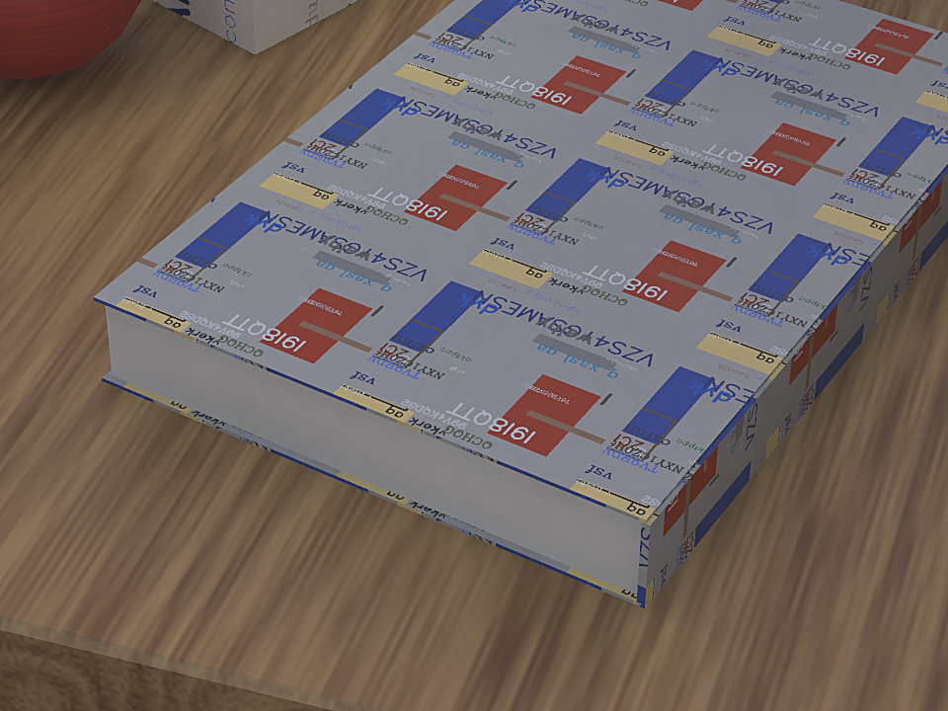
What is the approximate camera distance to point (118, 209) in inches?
26.05

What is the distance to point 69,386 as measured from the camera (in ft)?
1.988

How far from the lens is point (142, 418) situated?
1.960 feet

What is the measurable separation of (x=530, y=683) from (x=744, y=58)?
20.9 cm

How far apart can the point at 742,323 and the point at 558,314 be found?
0.041 meters

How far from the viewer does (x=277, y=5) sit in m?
0.716

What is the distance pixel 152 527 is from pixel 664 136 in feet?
0.546

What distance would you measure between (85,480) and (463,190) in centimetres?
11.7

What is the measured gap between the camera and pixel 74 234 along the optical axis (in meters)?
0.653

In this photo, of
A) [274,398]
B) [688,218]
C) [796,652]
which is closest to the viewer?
[796,652]

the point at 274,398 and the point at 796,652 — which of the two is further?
the point at 274,398

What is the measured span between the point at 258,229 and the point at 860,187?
14.4 centimetres

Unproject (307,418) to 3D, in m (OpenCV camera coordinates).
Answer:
(-0.037, 0.014, 0.578)

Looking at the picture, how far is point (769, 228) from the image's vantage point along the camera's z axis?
61.5cm

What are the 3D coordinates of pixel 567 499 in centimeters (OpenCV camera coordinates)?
(1.9, 3.0, 54.7)

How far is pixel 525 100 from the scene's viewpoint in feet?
2.159

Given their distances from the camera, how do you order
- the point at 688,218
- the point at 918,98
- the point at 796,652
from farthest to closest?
the point at 918,98, the point at 688,218, the point at 796,652

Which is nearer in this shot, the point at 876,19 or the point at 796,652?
the point at 796,652

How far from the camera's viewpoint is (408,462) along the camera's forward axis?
1.864ft

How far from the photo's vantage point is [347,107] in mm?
655

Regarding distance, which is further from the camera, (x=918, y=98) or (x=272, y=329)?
(x=918, y=98)

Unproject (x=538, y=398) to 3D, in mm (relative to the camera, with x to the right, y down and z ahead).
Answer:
(14, 9, 565)

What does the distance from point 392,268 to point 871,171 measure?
0.121 m
